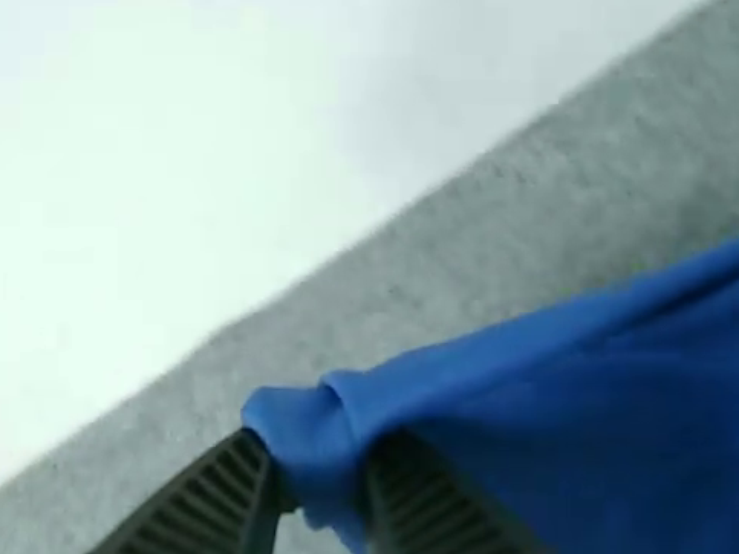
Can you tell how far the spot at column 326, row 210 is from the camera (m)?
0.352

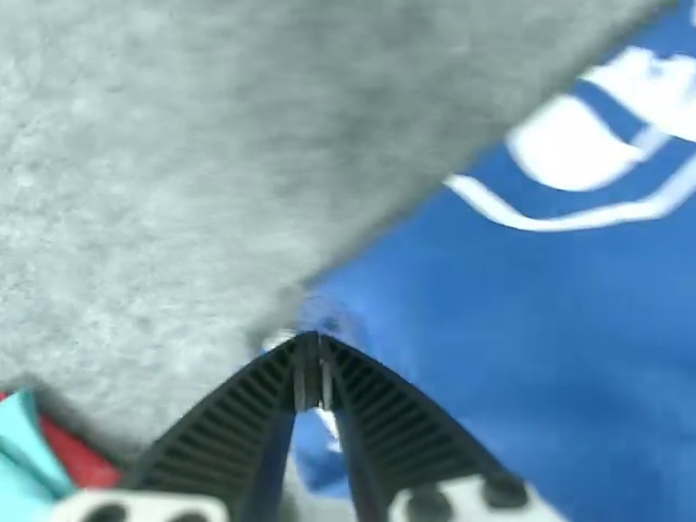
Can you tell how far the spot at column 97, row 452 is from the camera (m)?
0.193

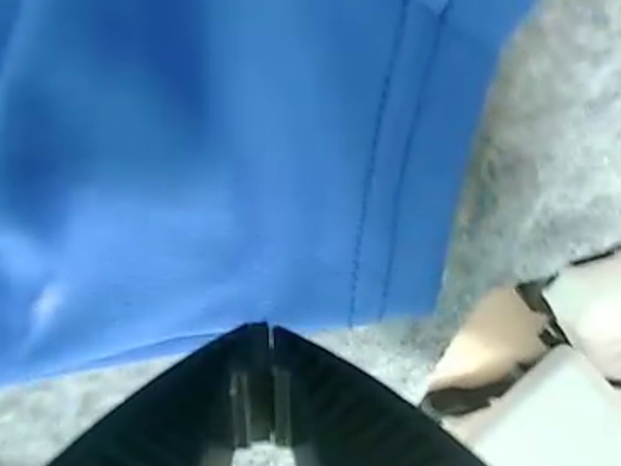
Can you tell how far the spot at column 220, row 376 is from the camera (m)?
0.119

